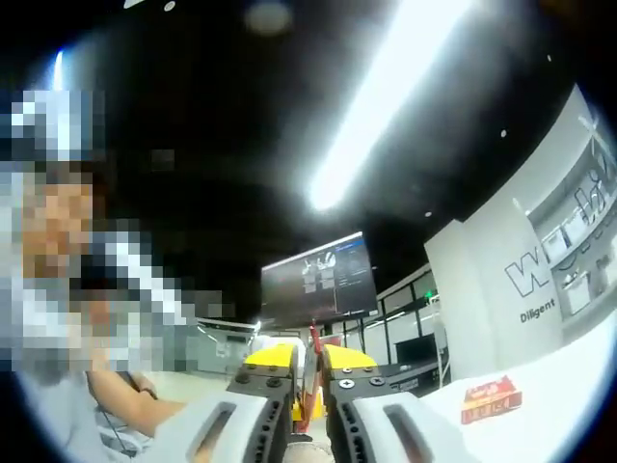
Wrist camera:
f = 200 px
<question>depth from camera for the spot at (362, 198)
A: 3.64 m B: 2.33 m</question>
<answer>B</answer>
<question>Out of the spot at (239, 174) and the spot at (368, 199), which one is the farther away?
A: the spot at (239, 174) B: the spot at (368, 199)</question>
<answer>B</answer>
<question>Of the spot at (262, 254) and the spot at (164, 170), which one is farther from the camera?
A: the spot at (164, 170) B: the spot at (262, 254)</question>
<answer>B</answer>
